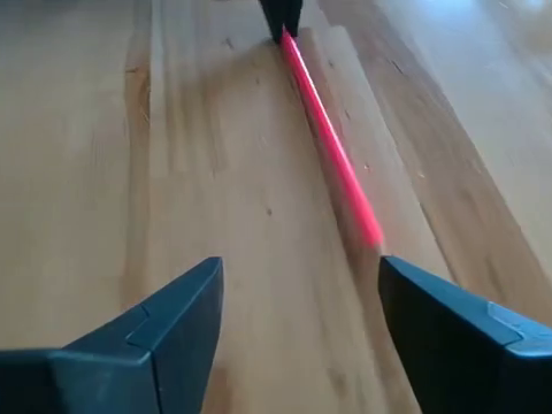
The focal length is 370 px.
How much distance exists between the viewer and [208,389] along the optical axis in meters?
0.138

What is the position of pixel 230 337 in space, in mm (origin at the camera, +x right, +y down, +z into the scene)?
(-18, 52, 148)

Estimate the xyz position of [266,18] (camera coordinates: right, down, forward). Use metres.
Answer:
(-0.007, -0.131, 0.258)

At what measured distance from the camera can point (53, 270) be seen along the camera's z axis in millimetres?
159

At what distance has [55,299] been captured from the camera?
0.153 meters

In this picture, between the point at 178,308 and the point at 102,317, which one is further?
the point at 102,317

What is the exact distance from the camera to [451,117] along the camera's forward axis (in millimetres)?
216

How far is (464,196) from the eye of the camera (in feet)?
0.616

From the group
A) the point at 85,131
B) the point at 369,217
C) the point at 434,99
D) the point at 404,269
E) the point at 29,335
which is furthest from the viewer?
the point at 434,99

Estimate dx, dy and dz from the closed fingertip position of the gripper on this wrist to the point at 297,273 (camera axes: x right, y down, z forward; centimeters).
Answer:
(0.0, 1.0, 5.4)

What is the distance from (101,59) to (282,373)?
21.2 cm

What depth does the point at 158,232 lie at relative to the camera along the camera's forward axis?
17.0 cm

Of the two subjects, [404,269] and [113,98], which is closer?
[404,269]

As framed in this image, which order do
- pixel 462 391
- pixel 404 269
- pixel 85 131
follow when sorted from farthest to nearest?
1. pixel 85 131
2. pixel 404 269
3. pixel 462 391

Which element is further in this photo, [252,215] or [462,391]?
[252,215]

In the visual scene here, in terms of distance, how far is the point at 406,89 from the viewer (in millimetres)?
227

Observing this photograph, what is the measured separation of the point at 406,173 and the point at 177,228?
0.388 feet

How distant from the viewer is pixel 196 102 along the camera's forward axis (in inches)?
8.43

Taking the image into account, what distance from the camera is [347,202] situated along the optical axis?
7.21 inches

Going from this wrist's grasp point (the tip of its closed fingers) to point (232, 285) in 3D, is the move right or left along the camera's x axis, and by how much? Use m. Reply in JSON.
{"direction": "left", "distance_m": 0.027}

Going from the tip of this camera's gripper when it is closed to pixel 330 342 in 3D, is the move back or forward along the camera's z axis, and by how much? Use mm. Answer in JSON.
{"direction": "forward", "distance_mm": 39}

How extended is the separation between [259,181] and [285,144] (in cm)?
2.8

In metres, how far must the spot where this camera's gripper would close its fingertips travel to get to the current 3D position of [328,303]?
0.054

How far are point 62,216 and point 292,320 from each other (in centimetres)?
11.7

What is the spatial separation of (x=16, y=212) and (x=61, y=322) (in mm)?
63

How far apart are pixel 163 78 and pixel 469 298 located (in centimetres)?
20.7

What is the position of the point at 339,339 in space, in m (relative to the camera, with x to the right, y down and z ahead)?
(0.025, 0.053, 0.149)
